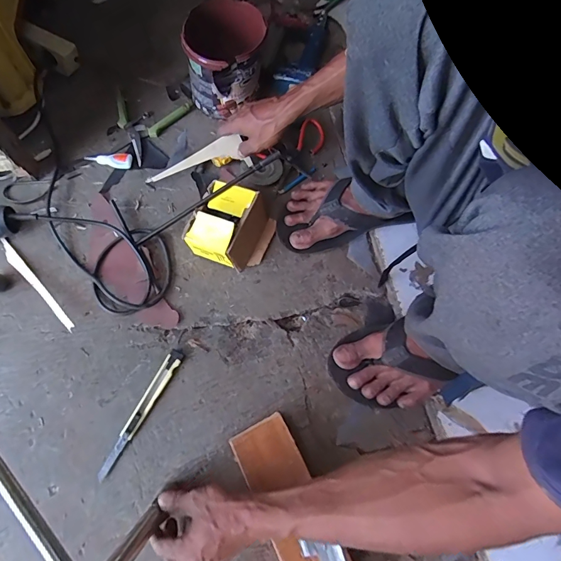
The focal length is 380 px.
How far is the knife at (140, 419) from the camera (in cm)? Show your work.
Opposite edges: (180, 349), (99, 480)
Physical size across the view ≈ 21.5 cm
Size in pixels = √((180 - 99)² + (480 - 349)²) = 154 px
Distance = focal length · physical size / size in pixels = 380 · 21.5 / 154 = 53.1 cm
